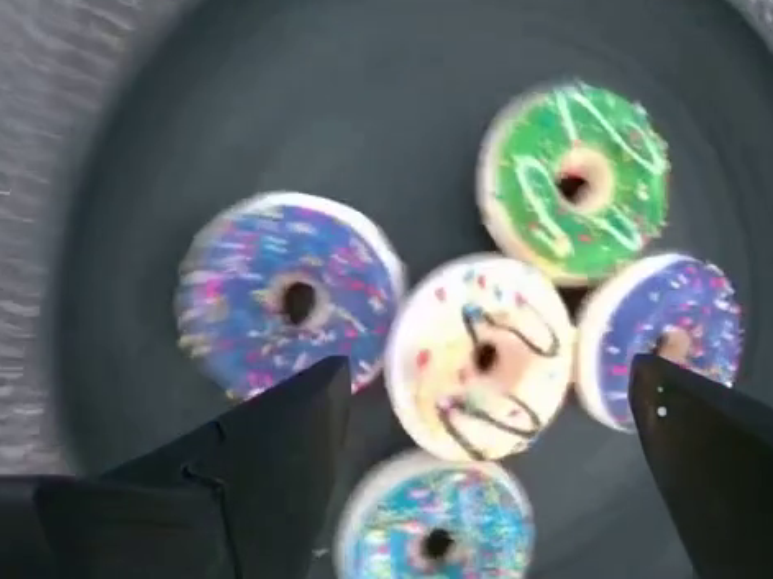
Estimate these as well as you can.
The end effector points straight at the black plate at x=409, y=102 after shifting 1.9 centimeters left and 5.4 centimeters up.
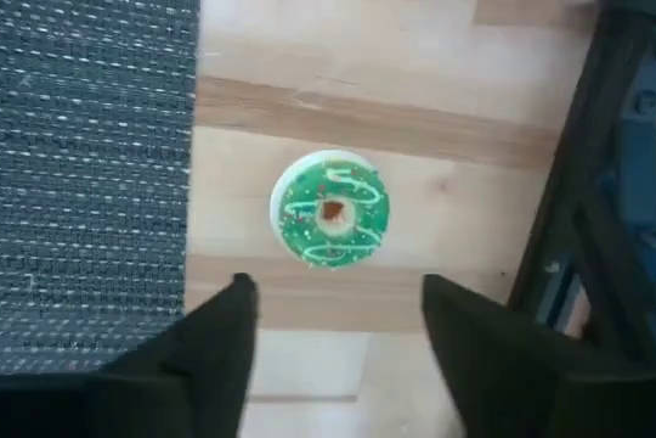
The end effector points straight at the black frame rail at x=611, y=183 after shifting 11.6 centimeters right and 1.4 centimeters up.
